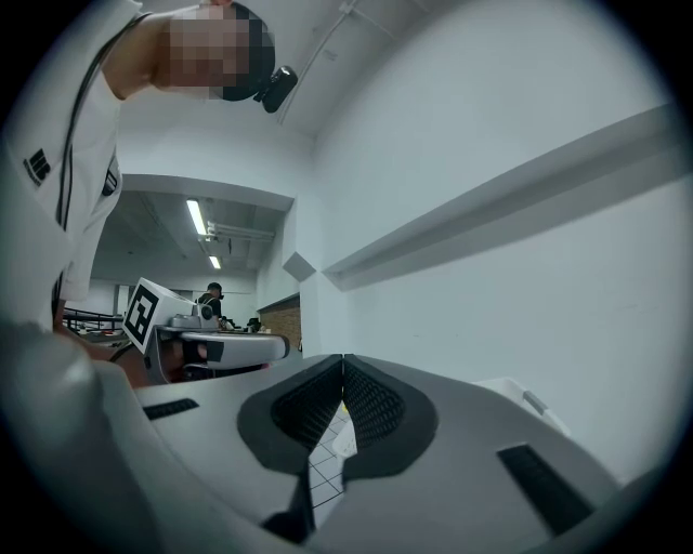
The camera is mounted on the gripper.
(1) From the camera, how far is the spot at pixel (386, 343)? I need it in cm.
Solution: 80.4 centimetres
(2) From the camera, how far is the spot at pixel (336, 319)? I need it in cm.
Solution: 110.0 centimetres
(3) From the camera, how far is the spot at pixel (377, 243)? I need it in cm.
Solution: 74.4 centimetres
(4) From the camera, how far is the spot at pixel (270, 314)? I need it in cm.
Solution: 357.3 centimetres
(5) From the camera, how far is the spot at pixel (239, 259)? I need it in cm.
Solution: 479.8 centimetres
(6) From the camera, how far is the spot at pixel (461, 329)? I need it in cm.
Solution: 49.9 centimetres
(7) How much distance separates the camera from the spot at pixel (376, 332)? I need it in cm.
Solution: 86.9 centimetres
